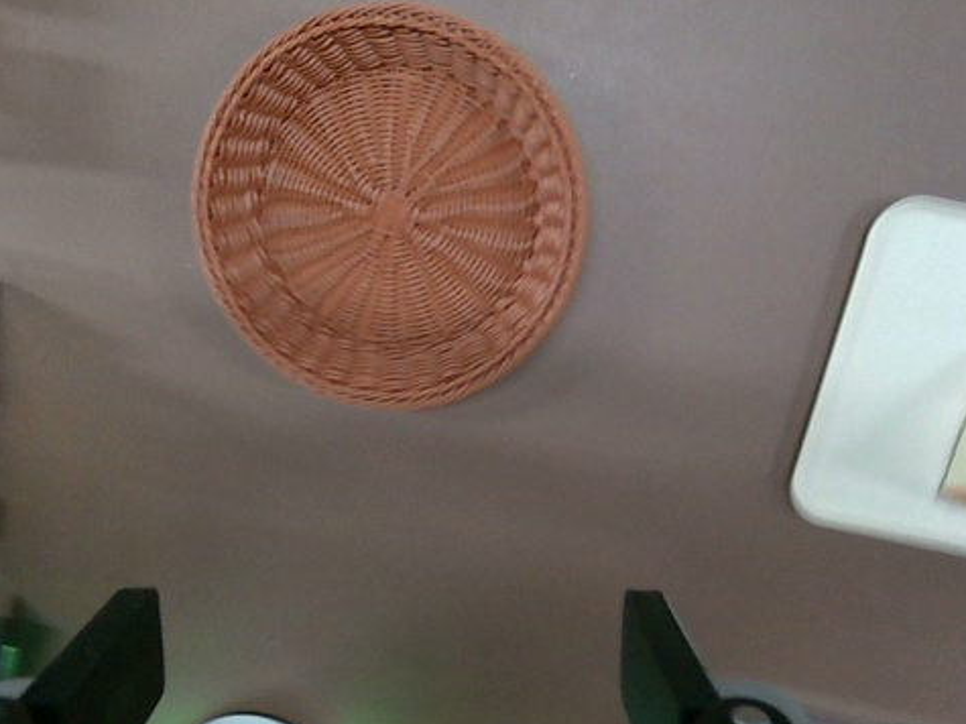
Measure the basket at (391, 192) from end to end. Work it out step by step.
Real size ≈ 29.0 cm
Edges: (390, 5), (390, 407)
Size in pixels = 407 - 5 = 402 px
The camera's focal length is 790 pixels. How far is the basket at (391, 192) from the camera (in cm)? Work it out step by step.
Depth = focal length * real size / size in pixels = 790 * 29.0 / 402 = 57.0 cm
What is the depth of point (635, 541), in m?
0.675
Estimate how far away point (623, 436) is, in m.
0.655
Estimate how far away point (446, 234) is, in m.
0.618
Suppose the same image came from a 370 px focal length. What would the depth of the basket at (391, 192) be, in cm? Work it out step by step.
Depth = focal length * real size / size in pixels = 370 * 29.0 / 402 = 26.7 cm
